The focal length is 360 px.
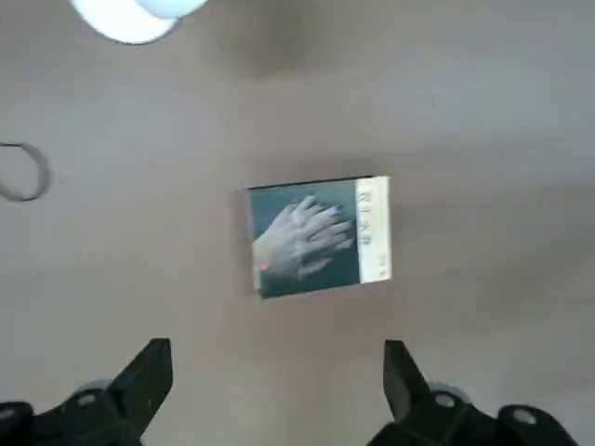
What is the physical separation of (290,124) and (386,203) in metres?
0.185

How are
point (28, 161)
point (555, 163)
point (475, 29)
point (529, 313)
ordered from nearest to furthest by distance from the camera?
point (28, 161), point (475, 29), point (555, 163), point (529, 313)

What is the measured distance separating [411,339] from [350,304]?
0.132 meters

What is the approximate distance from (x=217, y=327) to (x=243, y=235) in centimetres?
15.5

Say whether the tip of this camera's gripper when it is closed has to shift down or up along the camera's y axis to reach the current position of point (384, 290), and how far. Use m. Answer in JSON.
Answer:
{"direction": "down", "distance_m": 0.052}

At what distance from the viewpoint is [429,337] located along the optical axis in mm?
627

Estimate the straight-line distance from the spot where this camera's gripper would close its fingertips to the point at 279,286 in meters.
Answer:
0.382

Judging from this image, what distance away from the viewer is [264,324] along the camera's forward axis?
0.580 m

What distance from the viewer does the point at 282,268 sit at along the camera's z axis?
0.532m

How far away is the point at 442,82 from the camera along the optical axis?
1.752 ft

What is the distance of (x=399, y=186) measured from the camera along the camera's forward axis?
1.842 ft

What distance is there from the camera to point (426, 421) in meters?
0.087

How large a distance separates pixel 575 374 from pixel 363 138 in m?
0.623

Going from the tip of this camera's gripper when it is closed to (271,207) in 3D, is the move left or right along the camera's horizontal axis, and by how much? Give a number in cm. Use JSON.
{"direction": "left", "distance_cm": 3.2}

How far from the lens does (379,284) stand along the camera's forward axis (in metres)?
0.593

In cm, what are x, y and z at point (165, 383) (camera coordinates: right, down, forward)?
(-5.1, 6.0, 13.8)

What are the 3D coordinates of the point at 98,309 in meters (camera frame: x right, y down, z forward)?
(-0.301, 0.123, 0.537)

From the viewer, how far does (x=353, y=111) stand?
52.6 centimetres

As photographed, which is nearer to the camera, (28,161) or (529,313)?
(28,161)

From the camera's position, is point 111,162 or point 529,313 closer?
point 111,162

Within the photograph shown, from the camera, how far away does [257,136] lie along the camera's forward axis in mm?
516

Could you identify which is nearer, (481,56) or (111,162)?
(111,162)

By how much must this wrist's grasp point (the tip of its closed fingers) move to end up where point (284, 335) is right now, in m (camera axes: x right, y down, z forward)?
(-0.017, 0.125, 0.433)

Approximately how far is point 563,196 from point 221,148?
567 millimetres

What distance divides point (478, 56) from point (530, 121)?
13.6cm

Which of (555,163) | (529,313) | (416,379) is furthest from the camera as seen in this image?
(529,313)

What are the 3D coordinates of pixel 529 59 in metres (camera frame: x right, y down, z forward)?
(0.350, -0.258, 0.544)
